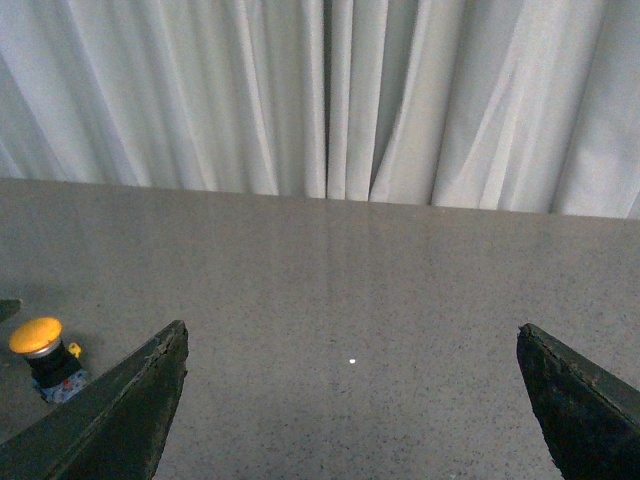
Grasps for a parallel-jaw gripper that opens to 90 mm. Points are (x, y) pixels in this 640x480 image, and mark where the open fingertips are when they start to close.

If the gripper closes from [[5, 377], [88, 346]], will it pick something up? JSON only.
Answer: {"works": true}

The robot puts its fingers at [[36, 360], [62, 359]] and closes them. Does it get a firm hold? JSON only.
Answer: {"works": false, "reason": "too_narrow"}

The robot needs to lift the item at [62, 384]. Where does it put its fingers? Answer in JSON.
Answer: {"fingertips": [[8, 376], [86, 346]]}

